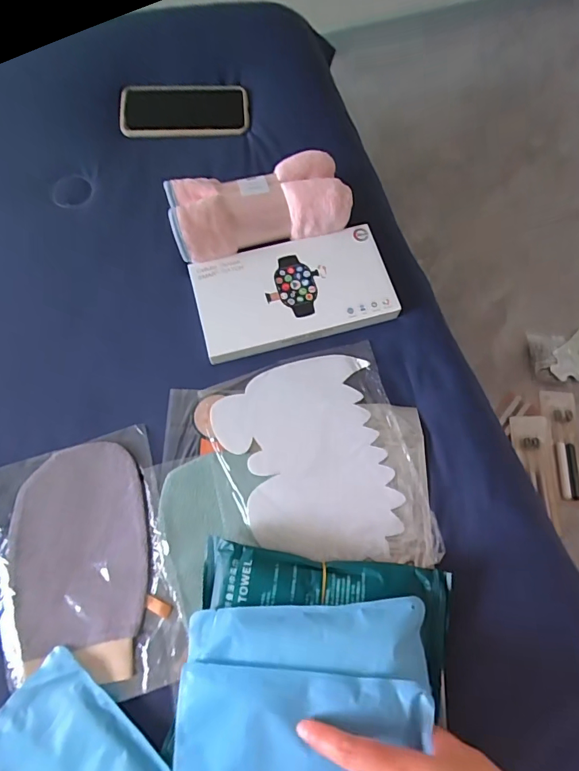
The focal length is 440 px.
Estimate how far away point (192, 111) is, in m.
0.544
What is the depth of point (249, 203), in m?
0.443
